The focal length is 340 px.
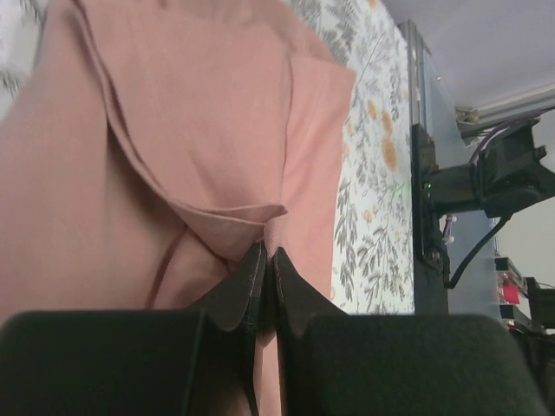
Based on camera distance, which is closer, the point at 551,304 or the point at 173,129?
the point at 173,129

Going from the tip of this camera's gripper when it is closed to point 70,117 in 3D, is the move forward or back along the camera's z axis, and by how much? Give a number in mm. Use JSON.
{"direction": "back", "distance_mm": 25}

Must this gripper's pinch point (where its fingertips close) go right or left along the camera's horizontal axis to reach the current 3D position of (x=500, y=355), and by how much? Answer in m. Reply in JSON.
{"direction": "right", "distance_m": 0.022}

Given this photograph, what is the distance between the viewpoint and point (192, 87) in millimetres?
178

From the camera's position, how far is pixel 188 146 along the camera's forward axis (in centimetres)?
16.4

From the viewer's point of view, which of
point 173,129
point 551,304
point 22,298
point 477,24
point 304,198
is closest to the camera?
point 22,298

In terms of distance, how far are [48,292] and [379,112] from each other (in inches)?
14.68

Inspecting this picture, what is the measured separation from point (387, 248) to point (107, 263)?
287 mm

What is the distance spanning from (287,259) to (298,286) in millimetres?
27

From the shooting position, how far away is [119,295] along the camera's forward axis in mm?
136

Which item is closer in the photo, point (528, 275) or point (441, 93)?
point (441, 93)

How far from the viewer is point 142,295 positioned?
0.472ft

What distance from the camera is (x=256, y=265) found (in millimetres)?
114

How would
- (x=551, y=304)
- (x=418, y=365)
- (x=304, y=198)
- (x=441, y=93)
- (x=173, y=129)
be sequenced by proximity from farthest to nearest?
1. (x=551, y=304)
2. (x=441, y=93)
3. (x=304, y=198)
4. (x=173, y=129)
5. (x=418, y=365)

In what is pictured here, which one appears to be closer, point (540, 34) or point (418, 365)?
point (418, 365)

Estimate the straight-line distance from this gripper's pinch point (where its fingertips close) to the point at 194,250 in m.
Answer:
0.03

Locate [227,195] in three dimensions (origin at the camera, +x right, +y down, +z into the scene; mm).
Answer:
(-22, -8, 172)

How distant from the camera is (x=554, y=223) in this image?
2.932 feet

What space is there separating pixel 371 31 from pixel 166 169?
1.241 ft

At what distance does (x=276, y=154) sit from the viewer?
0.712 ft

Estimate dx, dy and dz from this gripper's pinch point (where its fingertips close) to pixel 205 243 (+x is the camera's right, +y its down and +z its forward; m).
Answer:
(-0.029, -0.003, 0.008)

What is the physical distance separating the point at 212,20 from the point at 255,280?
0.540ft

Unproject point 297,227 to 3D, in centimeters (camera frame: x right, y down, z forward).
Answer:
(1.9, 1.1, 23.4)

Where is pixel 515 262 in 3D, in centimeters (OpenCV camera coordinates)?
(68.4, 14.3, 93.9)

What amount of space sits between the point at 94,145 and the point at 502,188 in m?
0.41

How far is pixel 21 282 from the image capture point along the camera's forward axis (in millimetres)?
111

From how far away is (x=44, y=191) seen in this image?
11.6 cm
